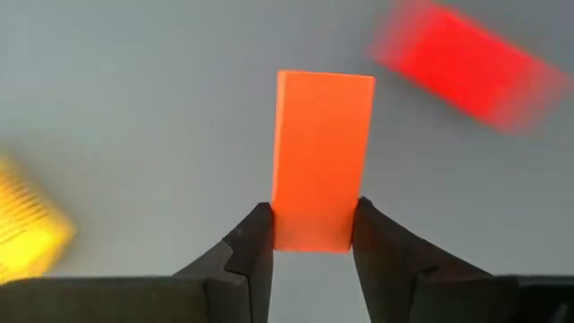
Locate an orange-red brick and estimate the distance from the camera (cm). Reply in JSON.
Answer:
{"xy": [320, 153], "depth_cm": 9.7}

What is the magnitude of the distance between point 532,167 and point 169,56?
224mm

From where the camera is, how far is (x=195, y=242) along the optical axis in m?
0.252

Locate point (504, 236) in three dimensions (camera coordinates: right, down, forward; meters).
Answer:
(0.125, 0.042, 0.167)

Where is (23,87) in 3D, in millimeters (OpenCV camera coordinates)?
(-232, -67, 251)

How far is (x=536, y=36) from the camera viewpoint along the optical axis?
0.130 m

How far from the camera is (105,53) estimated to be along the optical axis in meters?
0.210

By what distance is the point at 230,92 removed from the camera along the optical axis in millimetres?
189

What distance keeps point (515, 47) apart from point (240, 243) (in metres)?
0.152

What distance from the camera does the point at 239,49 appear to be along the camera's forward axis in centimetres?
17.7

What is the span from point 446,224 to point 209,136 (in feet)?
0.542

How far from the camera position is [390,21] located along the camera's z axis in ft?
0.479

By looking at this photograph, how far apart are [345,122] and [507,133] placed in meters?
0.108

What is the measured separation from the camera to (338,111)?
9.3 centimetres

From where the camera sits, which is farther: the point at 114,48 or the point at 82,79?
the point at 82,79

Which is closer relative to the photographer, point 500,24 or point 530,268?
point 500,24

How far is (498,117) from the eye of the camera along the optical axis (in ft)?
0.481

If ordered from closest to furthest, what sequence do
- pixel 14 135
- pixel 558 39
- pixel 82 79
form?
pixel 558 39, pixel 82 79, pixel 14 135
